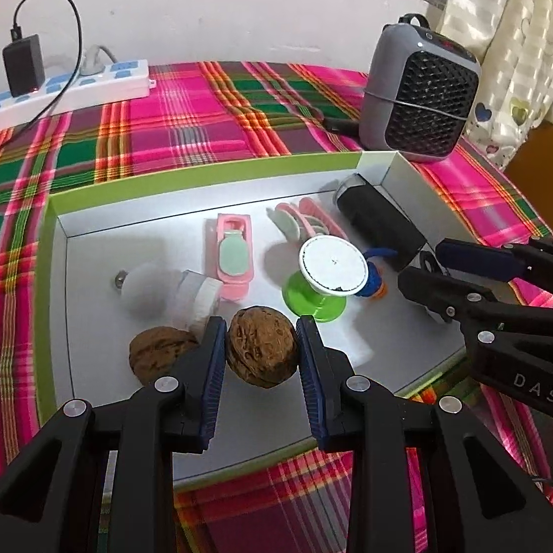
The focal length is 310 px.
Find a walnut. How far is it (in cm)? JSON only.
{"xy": [261, 339], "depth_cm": 10.4}
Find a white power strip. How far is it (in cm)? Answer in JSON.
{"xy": [126, 80], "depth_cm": 26.7}
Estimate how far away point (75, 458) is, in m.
0.05
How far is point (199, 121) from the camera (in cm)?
26.4
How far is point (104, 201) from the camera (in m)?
0.15
